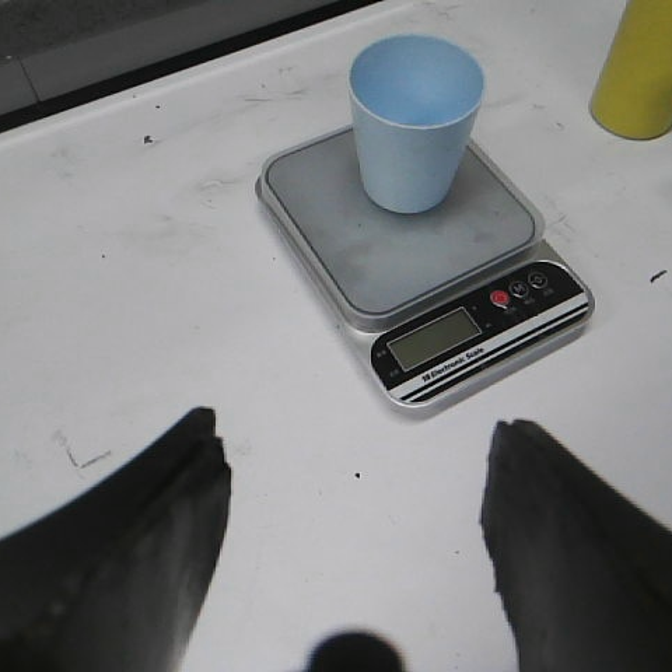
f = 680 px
Q1. How wide is the cup at (416, 84), for grasping purposes? A rough figure will do. Tell me briefly.
A1. The cup at (416, 84) has a width of 0.06 m.

Q2. I need the length of the cup at (416, 84). A rough figure will do. Tell me briefly.
A2. In real life, the cup at (416, 84) is about 0.10 m long.

